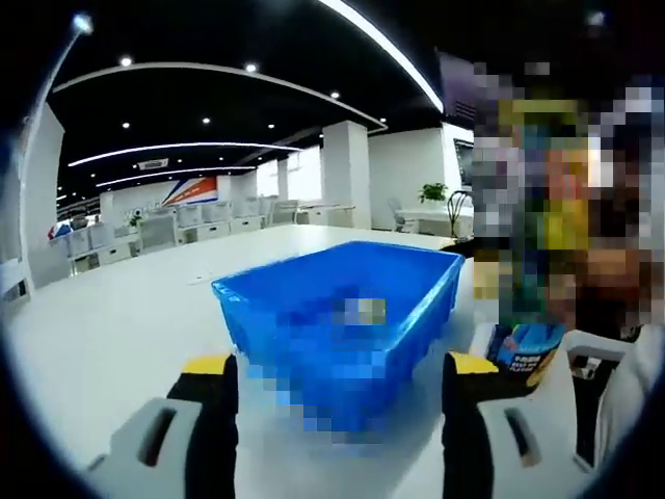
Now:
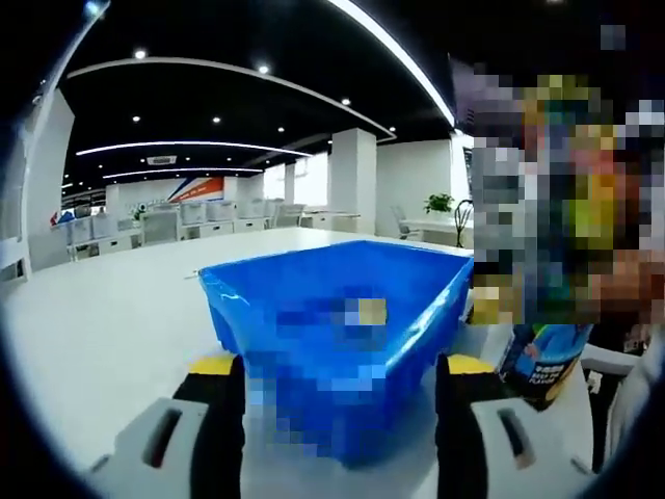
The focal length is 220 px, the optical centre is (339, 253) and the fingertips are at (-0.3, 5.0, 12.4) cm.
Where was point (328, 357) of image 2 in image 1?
[331, 352]
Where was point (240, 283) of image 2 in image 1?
[249, 291]
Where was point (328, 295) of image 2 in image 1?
[329, 296]
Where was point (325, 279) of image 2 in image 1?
[326, 280]
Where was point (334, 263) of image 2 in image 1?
[333, 265]
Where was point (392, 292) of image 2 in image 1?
[388, 290]
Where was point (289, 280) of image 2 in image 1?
[293, 283]
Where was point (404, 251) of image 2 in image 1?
[398, 250]
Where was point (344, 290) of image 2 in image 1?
[343, 290]
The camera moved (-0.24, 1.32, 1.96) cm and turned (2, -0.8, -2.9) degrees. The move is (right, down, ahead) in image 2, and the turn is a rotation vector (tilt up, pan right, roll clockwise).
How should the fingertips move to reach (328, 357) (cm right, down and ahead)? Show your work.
In image 1: (331, 352)
Lens distortion: small
Without the rotation = (331, 352) rotated by (-2, 0.8, 2.9) degrees = (329, 361)
Disparity in y = 361 - 357 = 4 px, too small to triangulate
Depth: about 6.6 cm
Right of the camera: about -0.4 cm
Down from the camera: about 3.4 cm
Offset = (right, down, depth) - fingertips = (-0.4, 3.4, 6.6) - (-0.3, 5.0, 12.4) = (-0.1, -1.6, -5.8) cm
Between the fingers? no
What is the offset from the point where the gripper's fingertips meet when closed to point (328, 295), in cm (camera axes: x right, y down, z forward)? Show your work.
In image 1: (329, 296)
Lens distortion: small
Without the rotation = (329, 296) rotated by (-2, 0.8, 2.9) degrees = (330, 304)
Disparity in y = 304 - 295 = 9 px, too small to triangulate
Depth: about 26.0 cm
Right of the camera = (x - centre x) * depth / focal length = (328 - 339) * 26.0 / 220 = -1.3 cm
Down from the camera = (y - centre y) * depth / focal length = (295 - 253) * 26.0 / 220 = 5.0 cm
Offset = (right, down, depth) - fingertips = (-1.3, 5.0, 26.0) - (-0.3, 5.0, 12.4) = (-1.0, 0.0, 13.6) cm
Between the fingers? no
